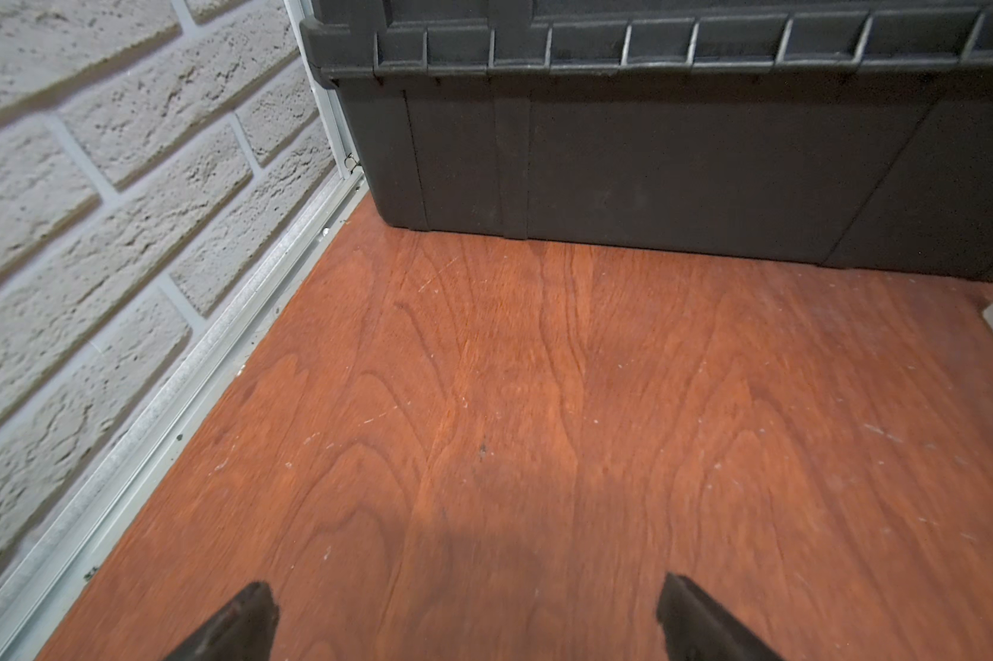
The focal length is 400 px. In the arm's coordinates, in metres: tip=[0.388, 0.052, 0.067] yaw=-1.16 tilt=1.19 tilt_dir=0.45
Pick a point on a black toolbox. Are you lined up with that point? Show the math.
Black toolbox: pixel (838, 134)
Where the gripper would land if it went straight down: (489, 633)
Offset right in the image ≈ 0.158 m
Offset up in the image ≈ 0.155 m
Image right, in the arm's axes = (cos(yaw), sin(yaw)) = (cos(-1.16), sin(-1.16)) = (0.399, -0.917)
Image up, in the arm's axes = (-sin(yaw), cos(yaw)) = (0.917, 0.399)
Move = offset right · image right + offset up · image up = 0.158 · (0.399, -0.917) + 0.155 · (0.917, 0.399) = (0.205, -0.083) m
Target = tip + move = (0.388, 0.052) + (0.205, -0.083) = (0.593, -0.031) m
Distance to move = √(0.205² + (-0.083)²) = 0.221 m
Lined up (within 0.02 m)? 0.221 ≥ 0.02, so no
